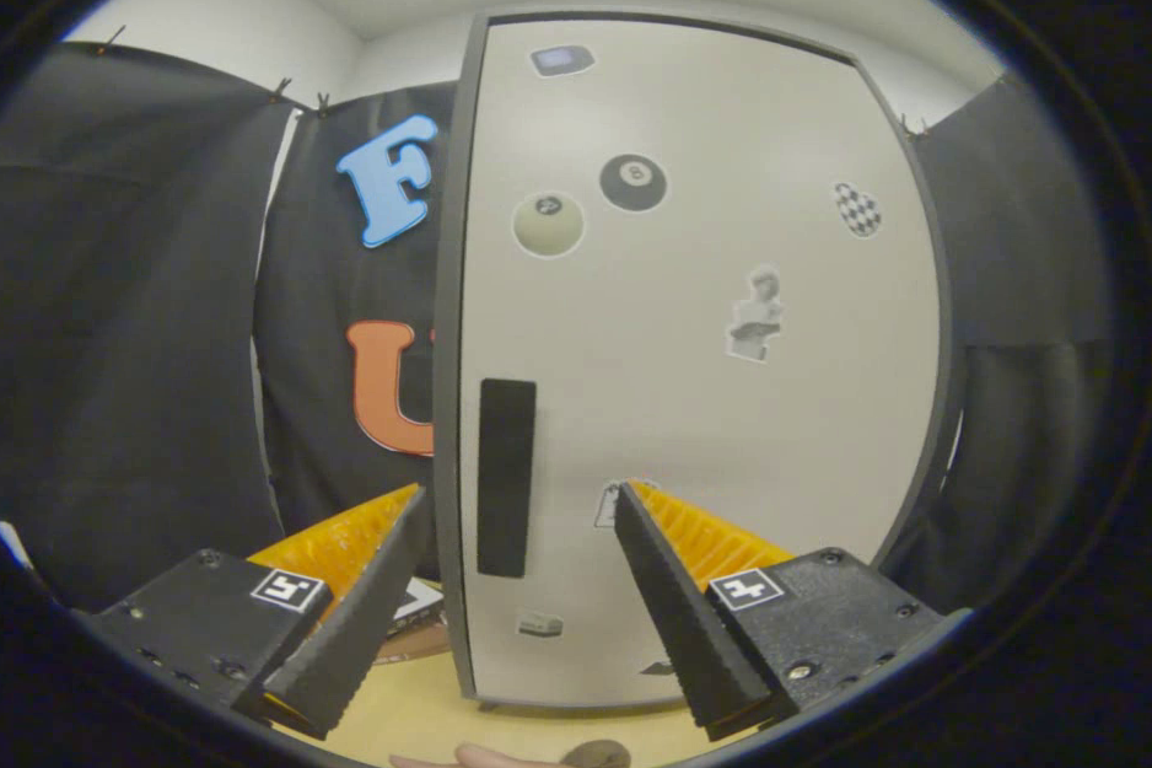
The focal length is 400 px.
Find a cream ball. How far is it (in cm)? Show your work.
Location: (548, 224)
Edge pixels: (512, 225), (583, 225)
Size in the image = 583 - 512 = 71 px
Real size ~ 4.5 cm
Distance from the camera = focal length * real size / size in the image = 400 * 4.5 / 71 = 25.4 cm
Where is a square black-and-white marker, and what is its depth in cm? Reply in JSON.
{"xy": [288, 590], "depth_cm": 6.2}
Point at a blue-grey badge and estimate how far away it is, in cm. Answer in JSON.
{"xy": [561, 60], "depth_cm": 24.5}
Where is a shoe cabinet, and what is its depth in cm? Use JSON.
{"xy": [701, 377], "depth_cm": 22.3}
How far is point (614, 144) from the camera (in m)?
0.235
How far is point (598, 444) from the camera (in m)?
0.233
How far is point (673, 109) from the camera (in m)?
0.227
